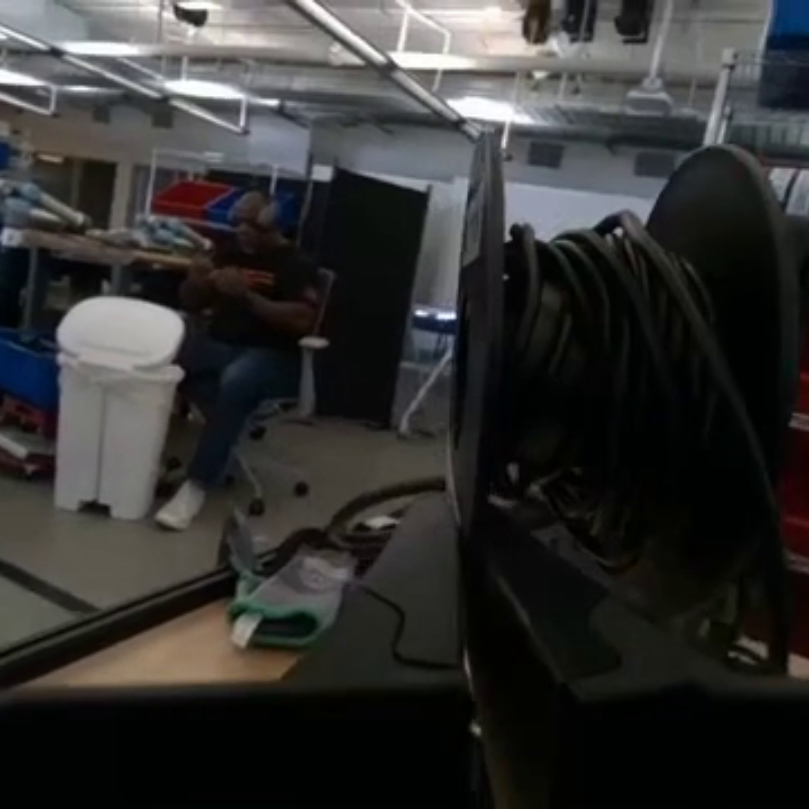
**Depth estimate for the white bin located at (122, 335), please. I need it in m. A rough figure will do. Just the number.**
2.65

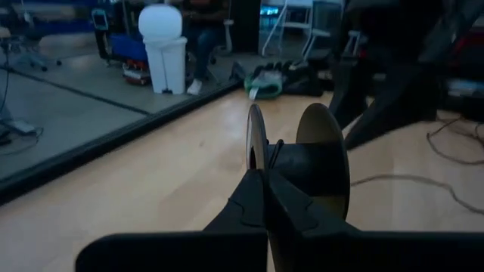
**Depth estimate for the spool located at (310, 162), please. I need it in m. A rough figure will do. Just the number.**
0.14

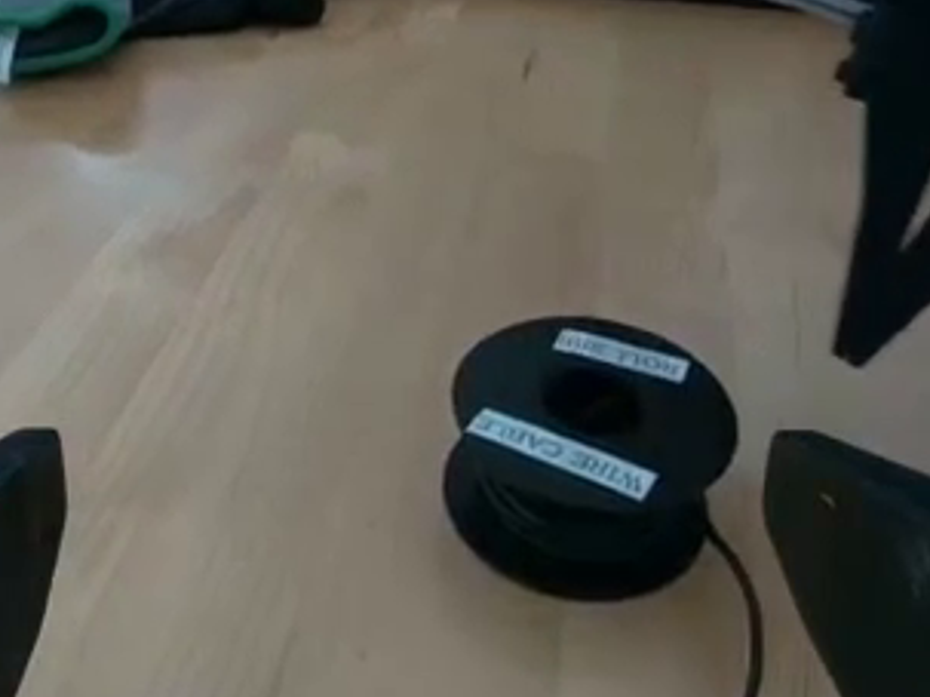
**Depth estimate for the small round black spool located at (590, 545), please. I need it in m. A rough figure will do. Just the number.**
0.23

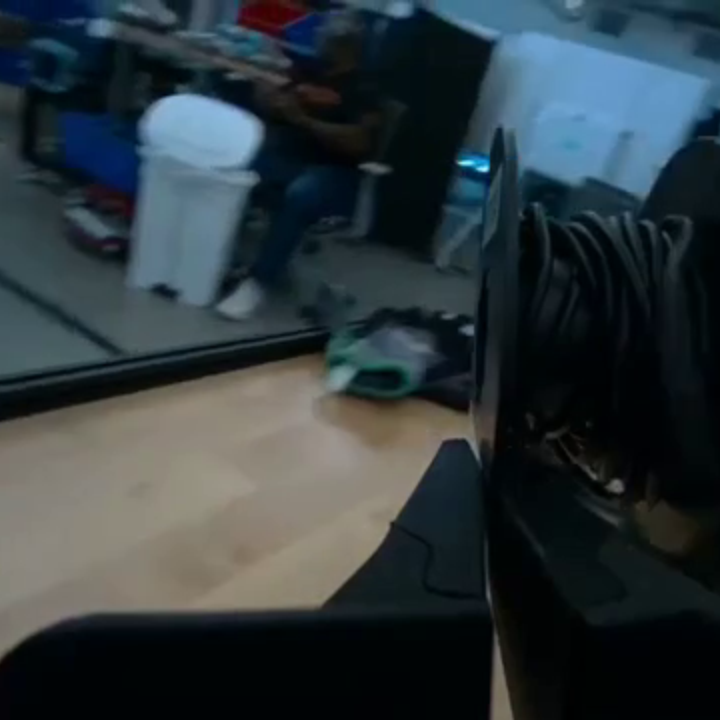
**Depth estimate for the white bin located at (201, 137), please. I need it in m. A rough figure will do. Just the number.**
2.53

